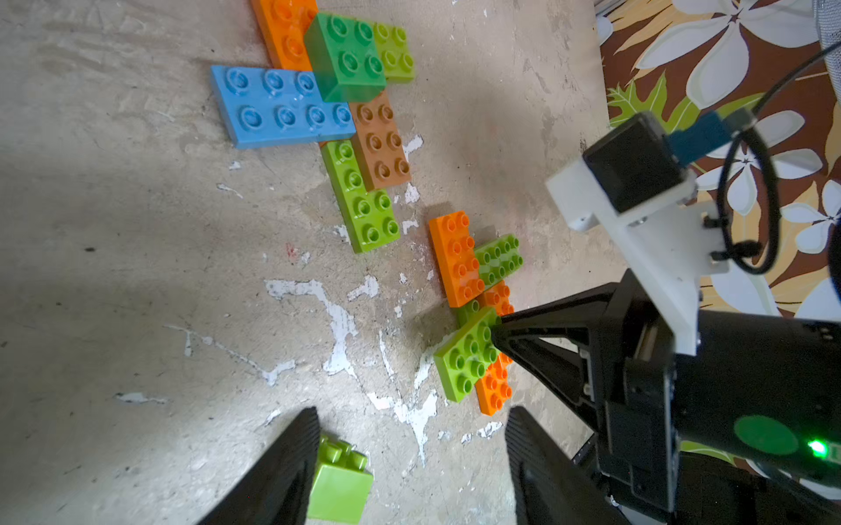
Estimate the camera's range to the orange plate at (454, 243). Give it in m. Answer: 0.212 m.
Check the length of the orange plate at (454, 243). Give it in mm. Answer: 61 mm.
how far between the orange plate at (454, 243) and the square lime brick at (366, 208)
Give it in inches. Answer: 2.7 in.
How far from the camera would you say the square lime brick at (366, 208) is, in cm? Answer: 17.9 cm.
